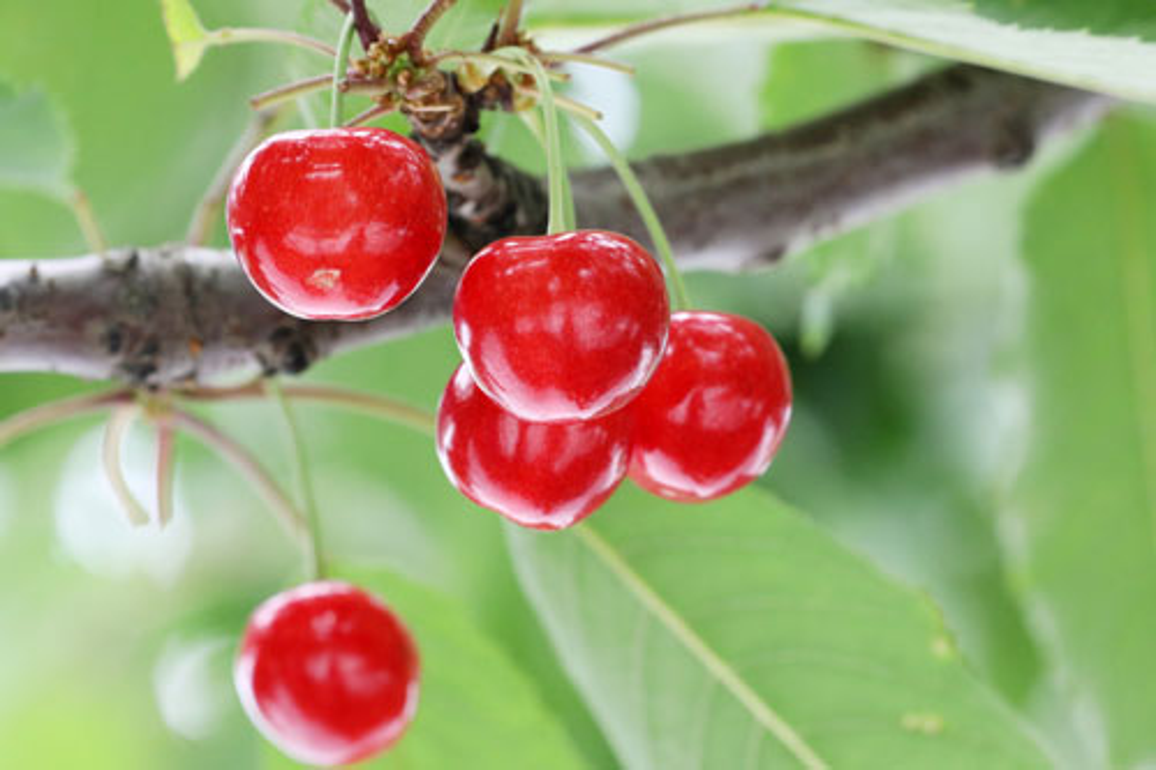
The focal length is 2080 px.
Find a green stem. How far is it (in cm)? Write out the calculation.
Location: (301, 482)
Opposite edges: (273, 378), (322, 576)
Apparent size = sqrt((322 - 273)^2 + (576 - 378)^2) = 204 px
True size ≈ 2.8 cm
Distance = focal length * true size / apparent size = 2080 * 2.8 / 204 = 28.5 cm
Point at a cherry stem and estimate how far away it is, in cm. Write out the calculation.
Location: (331, 401)
Opposite edges: (181, 394), (433, 417)
Apparent size = sqrt((433 - 181)^2 + (417 - 394)^2) = 253 px
True size ≈ 3.5 cm
Distance = focal length * true size / apparent size = 2080 * 3.5 / 253 = 28.8 cm
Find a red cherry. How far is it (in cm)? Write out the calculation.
Location: (336, 220)
Opposite edges: (230, 227), (445, 216)
Apparent size = sqrt((445 - 230)^2 + (227 - 216)^2) = 215 px
True size ≈ 2.1 cm
Distance = focal length * true size / apparent size = 2080 * 2.1 / 215 = 20.3 cm
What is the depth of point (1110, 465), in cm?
34.8
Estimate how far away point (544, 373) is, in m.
0.204
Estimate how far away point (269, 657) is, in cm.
26.3
